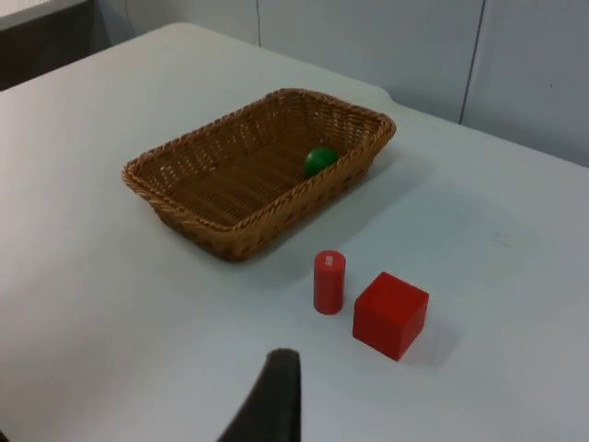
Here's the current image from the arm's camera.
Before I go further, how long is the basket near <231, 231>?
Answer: 29.9 cm
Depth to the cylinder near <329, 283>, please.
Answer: 51.0 cm
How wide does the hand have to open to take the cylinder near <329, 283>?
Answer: 2.8 cm
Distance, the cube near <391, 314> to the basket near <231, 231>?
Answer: 17.0 cm
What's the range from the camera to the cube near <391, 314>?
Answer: 47.4 cm
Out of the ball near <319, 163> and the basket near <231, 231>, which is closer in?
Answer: The basket
